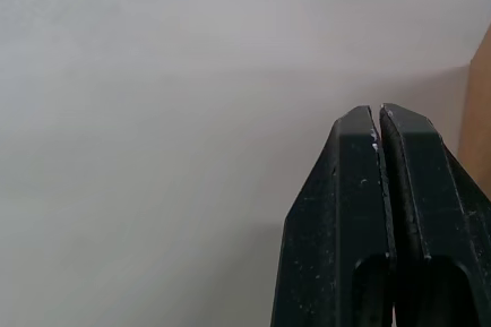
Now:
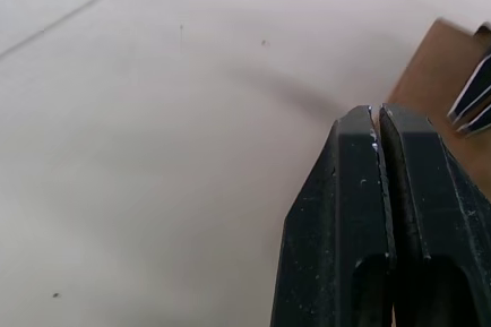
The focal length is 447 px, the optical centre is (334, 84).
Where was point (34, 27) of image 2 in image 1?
out of view
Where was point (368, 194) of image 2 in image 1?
on the gripper
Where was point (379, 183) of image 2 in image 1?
on the gripper
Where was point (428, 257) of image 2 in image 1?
on the gripper
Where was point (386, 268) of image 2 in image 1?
on the gripper
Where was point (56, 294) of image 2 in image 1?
out of view
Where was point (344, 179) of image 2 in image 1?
on the gripper
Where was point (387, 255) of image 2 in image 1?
on the gripper
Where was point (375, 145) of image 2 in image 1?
on the gripper
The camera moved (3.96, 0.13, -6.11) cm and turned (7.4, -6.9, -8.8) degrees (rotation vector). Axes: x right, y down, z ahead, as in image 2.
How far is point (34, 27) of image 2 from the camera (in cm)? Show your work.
In image 1: out of view, so can't triangulate
Depth ≈ 19.2 cm
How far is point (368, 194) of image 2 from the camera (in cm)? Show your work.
In image 1: it moves with the camera, so can't triangulate
Depth ≈ 6.4 cm
